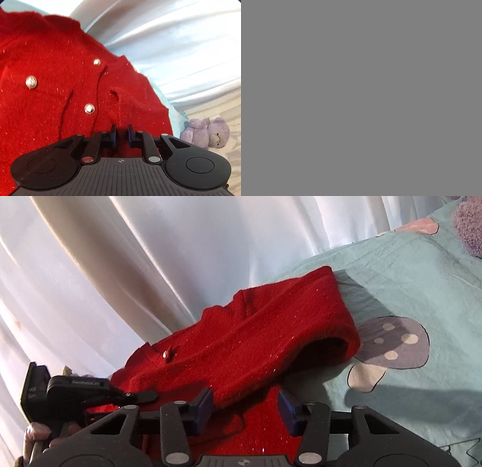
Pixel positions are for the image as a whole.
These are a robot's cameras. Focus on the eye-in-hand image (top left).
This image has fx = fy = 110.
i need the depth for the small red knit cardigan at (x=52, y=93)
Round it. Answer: ~6 in
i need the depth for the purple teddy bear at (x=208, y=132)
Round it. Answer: ~17 in
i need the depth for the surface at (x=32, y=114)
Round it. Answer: ~4 in
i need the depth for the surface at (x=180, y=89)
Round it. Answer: ~20 in
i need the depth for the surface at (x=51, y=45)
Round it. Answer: ~6 in
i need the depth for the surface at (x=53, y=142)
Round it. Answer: ~5 in
